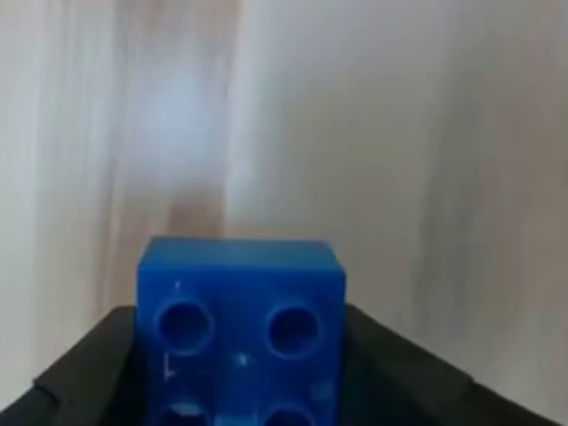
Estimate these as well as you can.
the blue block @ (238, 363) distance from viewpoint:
9.1 centimetres
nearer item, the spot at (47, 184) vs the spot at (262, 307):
the spot at (262, 307)
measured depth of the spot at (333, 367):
9.3 centimetres
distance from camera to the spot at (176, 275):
8.8 centimetres
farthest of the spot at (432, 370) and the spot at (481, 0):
the spot at (481, 0)
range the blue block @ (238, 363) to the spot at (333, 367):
1.4 centimetres
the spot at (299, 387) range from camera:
9.2 centimetres
